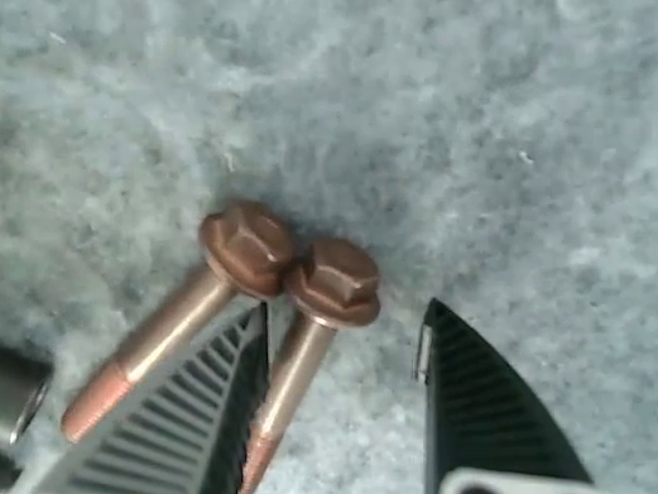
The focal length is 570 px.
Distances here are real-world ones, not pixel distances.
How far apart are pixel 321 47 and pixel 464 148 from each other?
3.3 centimetres

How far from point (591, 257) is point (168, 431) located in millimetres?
89

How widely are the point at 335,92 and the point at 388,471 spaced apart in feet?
0.312

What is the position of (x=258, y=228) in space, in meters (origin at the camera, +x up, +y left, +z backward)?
(0.004, 0.014, -0.110)

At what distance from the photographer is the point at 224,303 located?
0.121m

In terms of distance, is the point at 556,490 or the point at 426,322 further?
the point at 426,322

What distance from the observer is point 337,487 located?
0.148 meters

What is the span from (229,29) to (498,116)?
0.052 m

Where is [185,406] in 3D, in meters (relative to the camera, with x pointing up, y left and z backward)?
(-0.026, 0.024, -0.094)

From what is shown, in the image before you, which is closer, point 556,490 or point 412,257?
point 556,490

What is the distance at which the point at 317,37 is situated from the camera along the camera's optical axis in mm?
101

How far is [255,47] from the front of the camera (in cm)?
10.3

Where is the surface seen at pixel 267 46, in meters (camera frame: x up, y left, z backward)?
(0.036, 0.011, -0.103)

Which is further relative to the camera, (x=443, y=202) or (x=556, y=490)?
(x=443, y=202)

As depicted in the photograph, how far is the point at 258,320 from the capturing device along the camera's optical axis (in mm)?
119

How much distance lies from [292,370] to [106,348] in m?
0.044

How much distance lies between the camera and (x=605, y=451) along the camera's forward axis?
14.7cm

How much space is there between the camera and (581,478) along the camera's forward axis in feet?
0.264

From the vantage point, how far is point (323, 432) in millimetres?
140

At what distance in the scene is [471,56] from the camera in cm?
10.4
